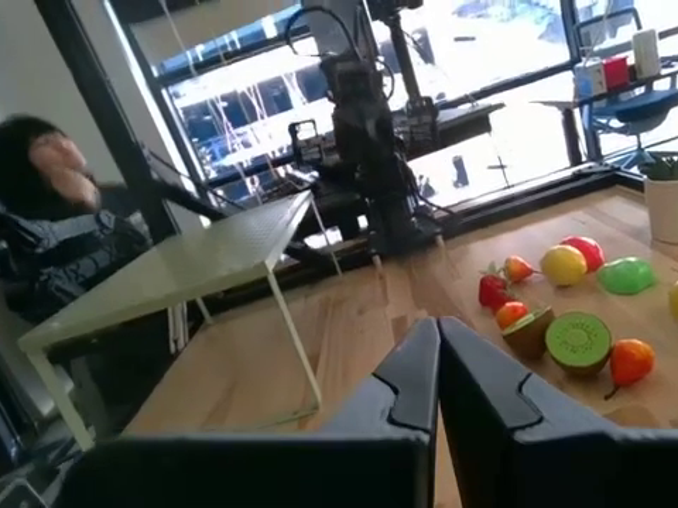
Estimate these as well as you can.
What's the forward offset of the strawberry located at x=520, y=270 from the fingertips along the tool axis? -> approximately 39.7 cm
Relative to my fingertips, how far to the side is the strawberry located at x=520, y=270? -> right 13.1 cm
